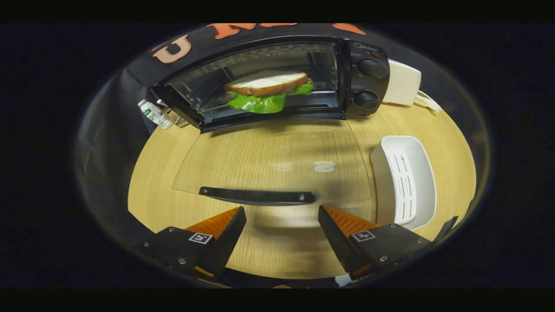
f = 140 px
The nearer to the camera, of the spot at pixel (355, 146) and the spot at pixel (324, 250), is the spot at pixel (324, 250).
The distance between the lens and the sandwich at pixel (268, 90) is 184 millimeters.
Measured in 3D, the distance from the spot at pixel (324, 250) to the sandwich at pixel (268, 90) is 266 millimeters.
